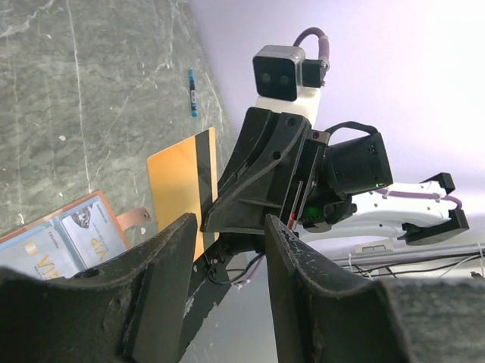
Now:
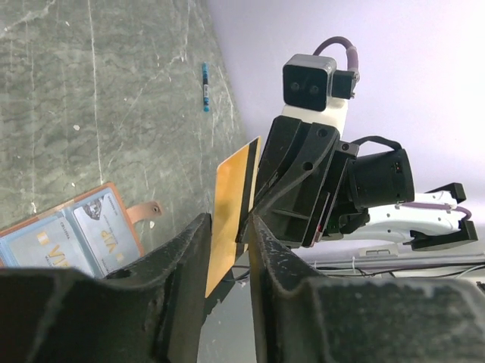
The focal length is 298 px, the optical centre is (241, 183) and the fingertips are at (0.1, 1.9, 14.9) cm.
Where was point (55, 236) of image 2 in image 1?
[44, 246]
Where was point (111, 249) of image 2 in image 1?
[101, 257]
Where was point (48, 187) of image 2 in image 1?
[36, 197]
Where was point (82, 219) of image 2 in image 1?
[71, 228]
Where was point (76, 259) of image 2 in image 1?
[66, 268]
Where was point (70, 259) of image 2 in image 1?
[59, 268]
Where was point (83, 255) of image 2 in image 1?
[73, 263]
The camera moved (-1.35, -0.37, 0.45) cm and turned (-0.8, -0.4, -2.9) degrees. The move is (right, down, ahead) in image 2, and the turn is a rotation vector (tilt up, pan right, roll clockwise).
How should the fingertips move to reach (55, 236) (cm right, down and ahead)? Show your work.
Match in image 1: (44, 246)
Lens distortion: small, but there's too little parallax to triangulate reliably
Depth: about 28.4 cm
Right of the camera: about -18.0 cm
Down from the camera: about 5.1 cm
Offset = (right, down, depth) - fingertips = (-18.0, 5.1, 28.4) - (0.1, 1.9, 14.9) = (-18.1, 3.2, 13.5) cm
Between the fingers? no
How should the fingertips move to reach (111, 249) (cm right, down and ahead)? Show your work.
Match in image 1: (101, 257)
Lens distortion: small
With the camera's turn undone = (101, 257) rotated by (0.8, 0.4, 2.9) degrees = (101, 245)
Disparity in x = 101 - 111 = -10 px
Pixels from centre = 101 - 241 = -140 px
Depth = (focal length * move right - pixels from centre * move ahead) / disparity = (298 * (-1.35) - (-140) * 0.45) / (-10) = (-402.3 - (-63)) / (-10) = -339.3 / (-10) = 33.9 cm
Right of the camera: about -15.0 cm
Down from the camera: about 7.6 cm
Offset = (right, down, depth) - fingertips = (-15.0, 7.6, 33.9) - (0.1, 1.9, 14.9) = (-15.1, 5.7, 19.0) cm
Between the fingers? no
